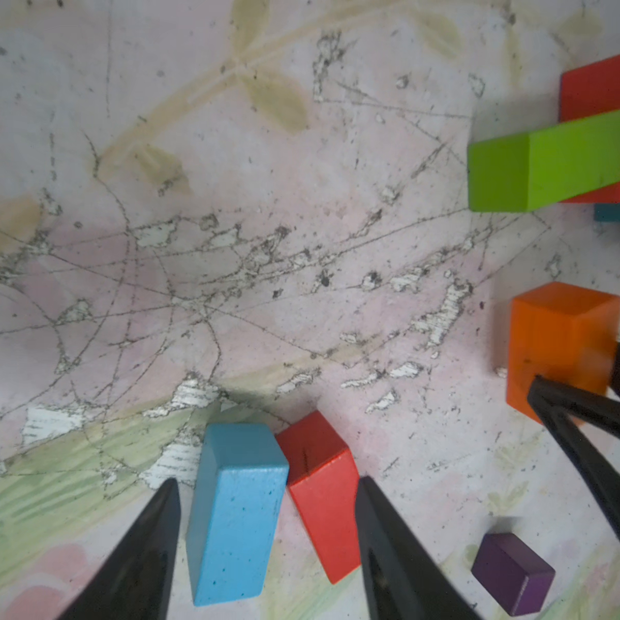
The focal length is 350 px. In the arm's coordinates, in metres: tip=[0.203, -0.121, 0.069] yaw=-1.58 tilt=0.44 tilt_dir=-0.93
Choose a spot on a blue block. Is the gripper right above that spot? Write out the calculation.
Blue block: at (242, 474)
Spot straight below the gripper: (221, 399)
Offset right in the image ≈ 0.001 m
Offset up in the image ≈ -0.014 m
Image right, in the arm's axes = (cos(yaw), sin(yaw)) = (cos(-1.58), sin(-1.58)) = (-0.009, -1.000)
Image up, in the arm's axes = (-sin(yaw), cos(yaw)) = (1.000, -0.009)
Move = offset right × image right + offset up × image up = 0.001 × (-0.009, -1.000) + (-0.014) × (1.000, -0.009) = (-0.014, -0.001) m
New position = tip + move = (0.203, -0.121) + (-0.014, -0.001) = (0.189, -0.122) m
Length of the move = √((-0.014)² + (-0.001)²) = 0.014 m
Lined up (within 0.02 m)? 0.014 < 0.02, so yes
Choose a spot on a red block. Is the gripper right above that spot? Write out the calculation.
Red block: at (314, 448)
Spot straight below the gripper: (221, 399)
Offset right in the image ≈ 0.035 m
Offset up in the image ≈ -0.018 m
Image right, in the arm's axes = (cos(yaw), sin(yaw)) = (cos(-1.58), sin(-1.58)) = (-0.009, -1.000)
Image up, in the arm's axes = (-sin(yaw), cos(yaw)) = (1.000, -0.009)
Move = offset right × image right + offset up × image up = 0.035 × (-0.009, -1.000) + (-0.018) × (1.000, -0.009) = (-0.018, -0.035) m
New position = tip + move = (0.203, -0.121) + (-0.018, -0.035) = (0.185, -0.156) m
Length of the move = √((-0.018)² + (-0.035)²) = 0.039 m
Lined up (within 0.02 m)? 0.039 ≥ 0.02, so no
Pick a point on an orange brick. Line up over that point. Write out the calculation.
Orange brick: at (562, 317)
Spot straight below the gripper: (221, 399)
Offset right in the image ≈ 0.142 m
Offset up in the image ≈ 0.032 m
Image right, in the arm's axes = (cos(yaw), sin(yaw)) = (cos(-1.58), sin(-1.58)) = (-0.009, -1.000)
Image up, in the arm's axes = (-sin(yaw), cos(yaw)) = (1.000, -0.009)
Move = offset right × image right + offset up × image up = 0.142 × (-0.009, -1.000) + 0.032 × (1.000, -0.009) = (0.031, -0.142) m
New position = tip + move = (0.203, -0.121) + (0.031, -0.142) = (0.234, -0.263) m
Length of the move = √(0.031² + (-0.142)²) = 0.145 m
Lined up before moving (within 0.02 m)? 0.145 ≥ 0.02, so no
